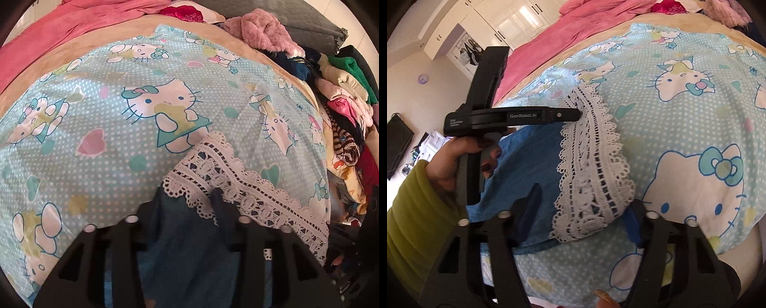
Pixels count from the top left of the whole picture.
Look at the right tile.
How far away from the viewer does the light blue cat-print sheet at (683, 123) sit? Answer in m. It's about 0.107 m away.
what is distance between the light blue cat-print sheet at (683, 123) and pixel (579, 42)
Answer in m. Estimated: 0.719 m.
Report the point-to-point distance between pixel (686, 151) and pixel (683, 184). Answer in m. Close to 0.028 m.
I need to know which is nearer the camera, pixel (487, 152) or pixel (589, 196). Pixel (589, 196), I think.
